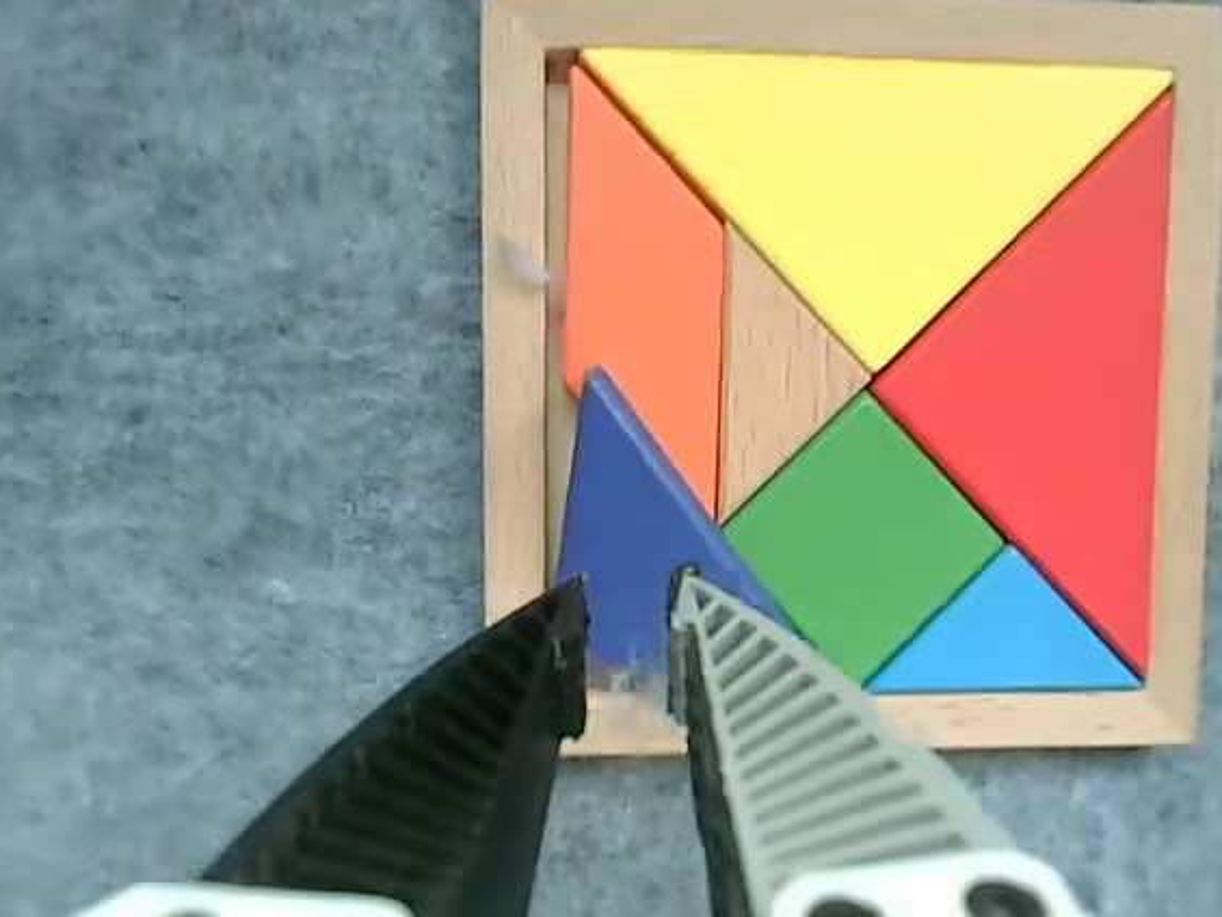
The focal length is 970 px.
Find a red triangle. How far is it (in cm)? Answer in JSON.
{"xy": [1028, 390], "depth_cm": 15.9}
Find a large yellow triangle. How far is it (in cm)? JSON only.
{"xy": [879, 176], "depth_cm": 15.5}
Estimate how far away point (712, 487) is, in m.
0.157
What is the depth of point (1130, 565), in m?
0.162
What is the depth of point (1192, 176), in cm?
16.0
